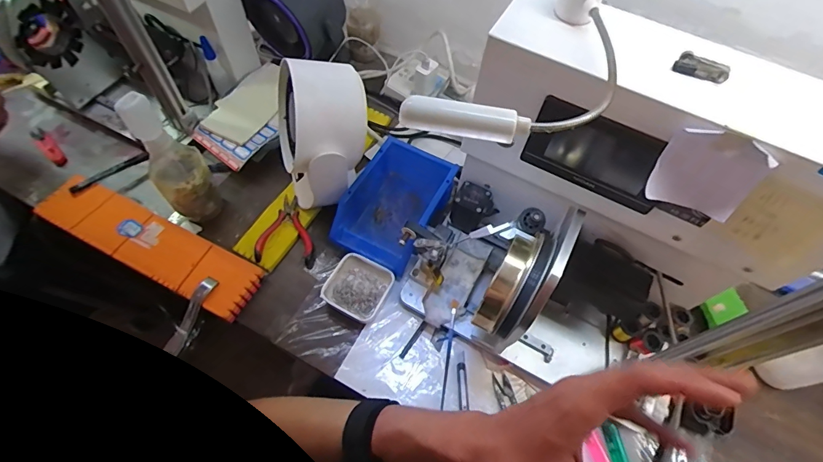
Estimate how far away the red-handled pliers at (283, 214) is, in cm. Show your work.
Opposite edges: (294, 196), (255, 262)
Real size parallel to the image plane ≈ 11.9 cm
Size in pixels = sqrt((294 - 255)^2 + (262 - 196)^2) = 77 px
Focal length ≈ 420 px
Depth = focal length * real size / size in pixels = 420 * 11.9 / 77 = 64.9 cm
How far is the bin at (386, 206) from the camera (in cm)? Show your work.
Opposite edges: (425, 151), (359, 254)
Real size parallel to the image plane ≈ 18.8 cm
Size in pixels = sqrt((425 - 359)^2 + (254 - 151)^2) = 122 px
Depth = focal length * real size / size in pixels = 420 * 18.8 / 122 = 64.7 cm
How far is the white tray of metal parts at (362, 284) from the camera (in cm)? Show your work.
Opposite edges: (329, 275), (382, 304)
Real size parallel to the image plane ≈ 8.5 cm
Size in pixels = sqrt((382 - 329)^2 + (304 - 275)^2) = 60 px
Depth = focal length * real size / size in pixels = 420 * 8.5 / 60 = 59.5 cm
